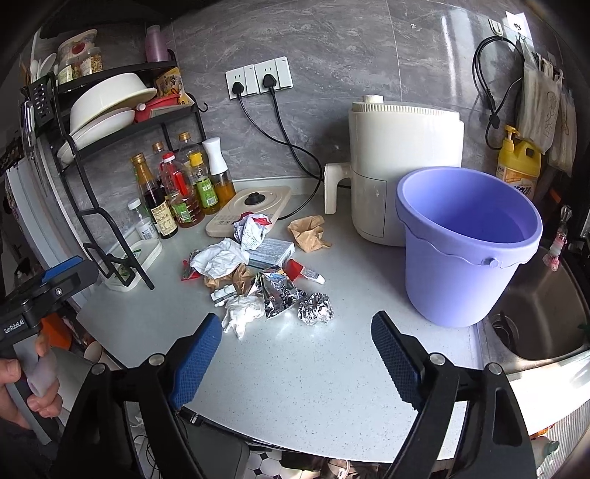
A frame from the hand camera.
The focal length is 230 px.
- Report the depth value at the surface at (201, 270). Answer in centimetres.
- ~36.1 centimetres
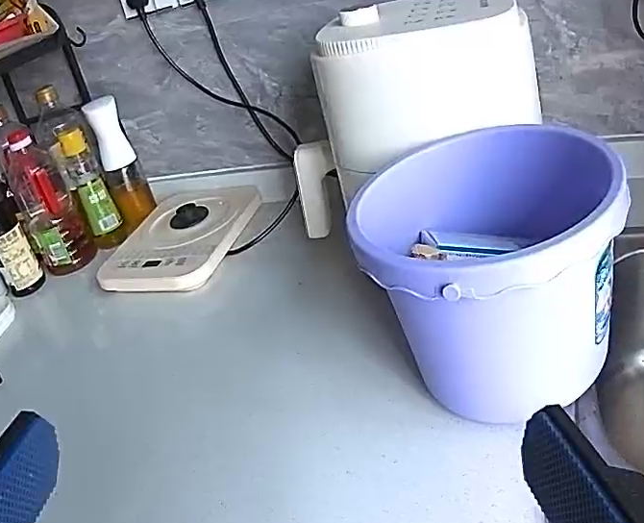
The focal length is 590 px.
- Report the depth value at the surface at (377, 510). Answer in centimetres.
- ~38.7 centimetres
